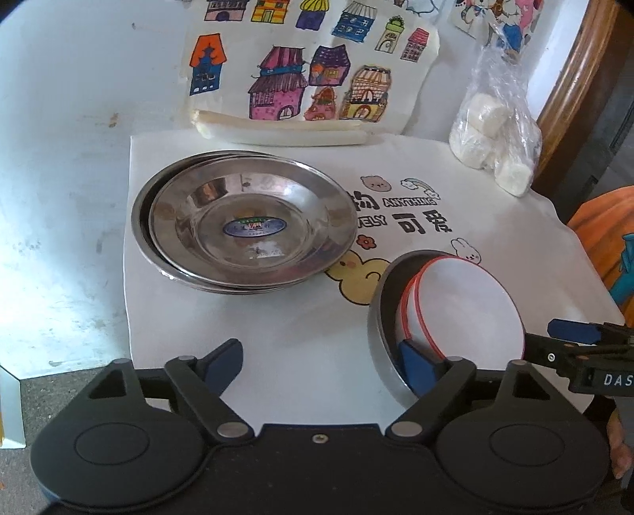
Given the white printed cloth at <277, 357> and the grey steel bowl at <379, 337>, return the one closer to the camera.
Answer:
The grey steel bowl
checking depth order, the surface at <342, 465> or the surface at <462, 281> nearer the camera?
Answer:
The surface at <342, 465>
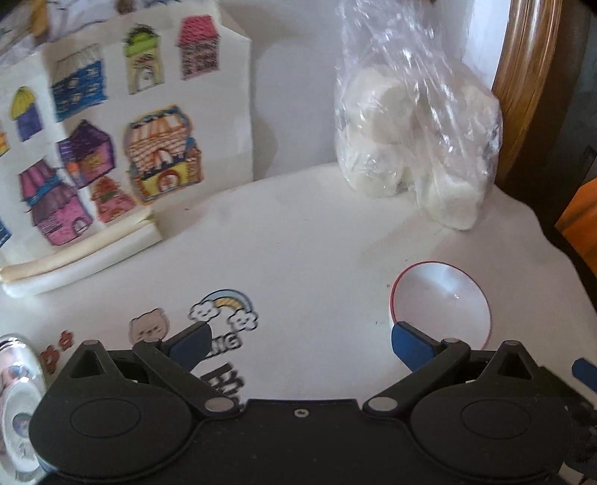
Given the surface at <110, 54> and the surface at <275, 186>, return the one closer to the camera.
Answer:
The surface at <110, 54>
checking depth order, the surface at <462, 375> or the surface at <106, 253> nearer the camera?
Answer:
The surface at <462, 375>
